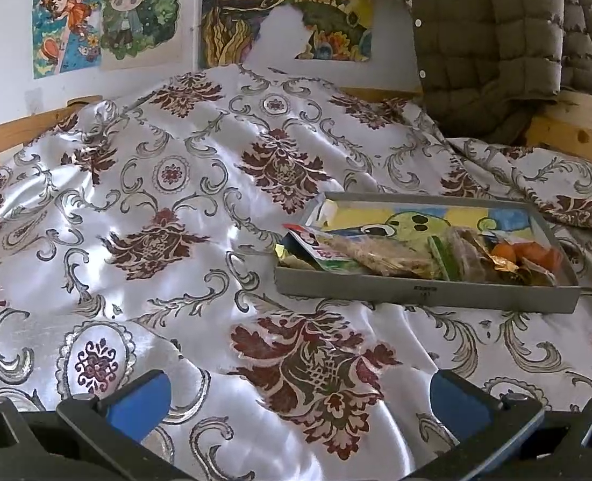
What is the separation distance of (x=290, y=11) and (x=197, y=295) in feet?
3.347

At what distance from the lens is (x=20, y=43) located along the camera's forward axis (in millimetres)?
985

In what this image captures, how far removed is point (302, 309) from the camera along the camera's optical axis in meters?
0.437

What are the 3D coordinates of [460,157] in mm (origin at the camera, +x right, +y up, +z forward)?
(351, 183, 803)

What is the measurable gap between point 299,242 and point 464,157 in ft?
1.696

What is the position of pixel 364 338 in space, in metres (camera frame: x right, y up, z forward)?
(0.064, -0.090, 0.360)

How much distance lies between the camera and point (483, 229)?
56.8 cm

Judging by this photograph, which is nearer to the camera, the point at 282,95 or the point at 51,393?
the point at 51,393

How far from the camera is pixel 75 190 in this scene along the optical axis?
551 mm

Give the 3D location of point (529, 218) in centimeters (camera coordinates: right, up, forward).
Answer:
(37.1, 4.3, 56.5)

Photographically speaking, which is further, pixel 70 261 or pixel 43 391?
pixel 70 261

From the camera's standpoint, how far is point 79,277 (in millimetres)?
404

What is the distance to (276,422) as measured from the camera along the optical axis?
27.4 centimetres

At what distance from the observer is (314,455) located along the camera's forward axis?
0.252 m

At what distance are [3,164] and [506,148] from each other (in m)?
1.003

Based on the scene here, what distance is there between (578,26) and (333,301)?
90.7 centimetres

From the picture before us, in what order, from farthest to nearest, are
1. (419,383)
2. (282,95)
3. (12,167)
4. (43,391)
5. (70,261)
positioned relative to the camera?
(282,95), (12,167), (70,261), (419,383), (43,391)

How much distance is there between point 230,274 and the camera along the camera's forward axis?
46.6 cm

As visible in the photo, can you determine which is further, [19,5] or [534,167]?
[19,5]

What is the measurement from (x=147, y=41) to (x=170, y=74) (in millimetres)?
137

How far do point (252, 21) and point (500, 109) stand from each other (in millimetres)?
758

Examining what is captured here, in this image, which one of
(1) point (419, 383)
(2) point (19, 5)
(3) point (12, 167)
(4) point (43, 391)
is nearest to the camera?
(4) point (43, 391)

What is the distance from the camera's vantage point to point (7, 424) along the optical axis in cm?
6.4
